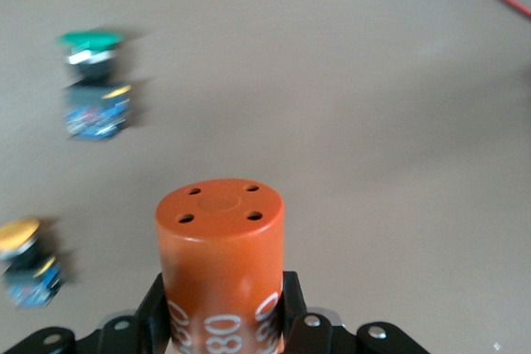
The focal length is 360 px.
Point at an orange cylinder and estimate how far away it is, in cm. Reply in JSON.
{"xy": [220, 227], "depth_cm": 11.3}
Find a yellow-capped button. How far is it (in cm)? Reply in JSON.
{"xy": [12, 235], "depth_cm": 31.8}
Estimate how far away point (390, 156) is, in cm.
29.8
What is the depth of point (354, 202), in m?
0.314
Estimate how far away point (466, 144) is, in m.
0.291
